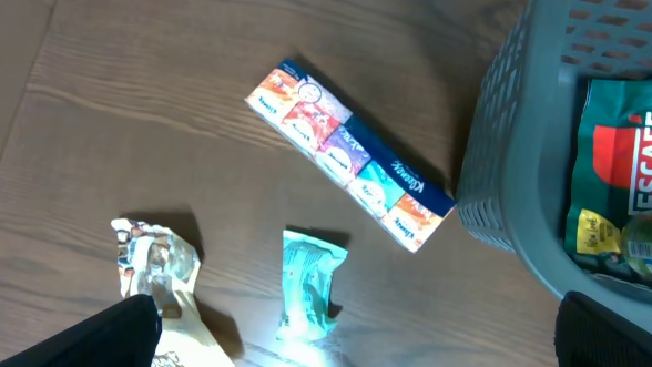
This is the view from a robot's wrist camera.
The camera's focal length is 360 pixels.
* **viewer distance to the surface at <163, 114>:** 49.9 cm
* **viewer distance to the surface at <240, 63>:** 50.4 cm
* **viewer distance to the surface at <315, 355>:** 44.4 cm
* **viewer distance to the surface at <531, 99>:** 18.3 cm
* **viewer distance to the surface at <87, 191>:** 48.9 cm
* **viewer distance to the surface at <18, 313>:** 47.2 cm
